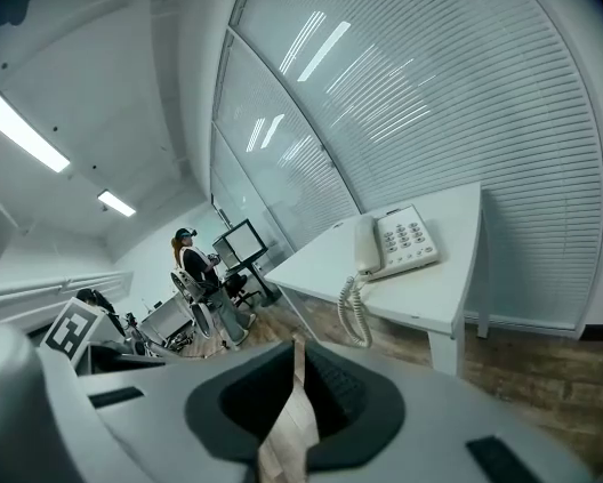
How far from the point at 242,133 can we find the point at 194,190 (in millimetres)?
3568

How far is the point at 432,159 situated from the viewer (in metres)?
0.552

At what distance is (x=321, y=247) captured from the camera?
2.574 ft

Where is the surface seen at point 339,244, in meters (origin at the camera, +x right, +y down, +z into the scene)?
(0.150, 0.013, 0.669)

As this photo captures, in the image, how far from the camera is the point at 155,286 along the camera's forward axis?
3607 mm

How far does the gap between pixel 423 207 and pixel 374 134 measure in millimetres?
391

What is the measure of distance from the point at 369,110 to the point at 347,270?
2.250 feet

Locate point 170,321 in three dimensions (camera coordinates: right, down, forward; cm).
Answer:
(-358.4, 215.3, 373.9)

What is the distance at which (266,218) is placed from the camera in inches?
82.54

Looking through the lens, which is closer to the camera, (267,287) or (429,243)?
(429,243)

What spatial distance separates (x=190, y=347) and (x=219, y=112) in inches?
153.53

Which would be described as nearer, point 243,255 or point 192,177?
point 243,255

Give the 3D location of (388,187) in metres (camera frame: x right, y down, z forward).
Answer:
(0.423, -0.264, 0.775)

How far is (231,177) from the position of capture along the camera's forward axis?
2205 millimetres

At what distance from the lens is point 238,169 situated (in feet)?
6.208

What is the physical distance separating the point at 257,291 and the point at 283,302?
0.851m

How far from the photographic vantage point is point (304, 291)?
1.607ft

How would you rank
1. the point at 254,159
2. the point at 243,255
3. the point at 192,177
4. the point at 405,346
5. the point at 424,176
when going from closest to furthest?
the point at 424,176 → the point at 405,346 → the point at 254,159 → the point at 243,255 → the point at 192,177

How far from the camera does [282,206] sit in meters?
1.633

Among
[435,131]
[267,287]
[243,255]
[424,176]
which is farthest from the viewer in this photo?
[267,287]

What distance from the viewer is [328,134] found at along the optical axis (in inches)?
33.43

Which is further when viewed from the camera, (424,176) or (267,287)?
(267,287)

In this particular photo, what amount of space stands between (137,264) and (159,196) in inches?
74.21
